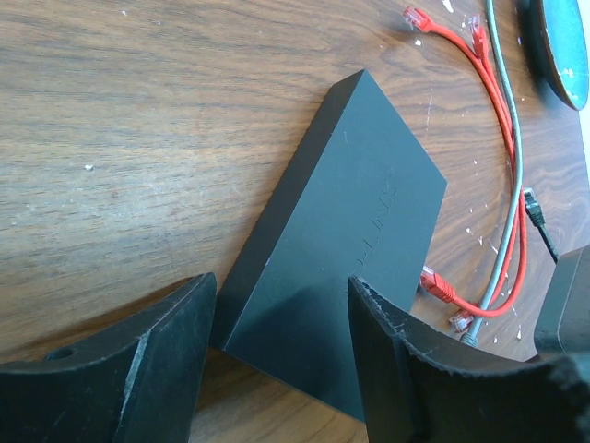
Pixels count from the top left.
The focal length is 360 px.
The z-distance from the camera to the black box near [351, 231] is 17.6 centimeters.
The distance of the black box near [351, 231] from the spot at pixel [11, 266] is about 13.3 centimeters.
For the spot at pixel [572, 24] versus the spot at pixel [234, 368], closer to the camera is the spot at pixel [234, 368].
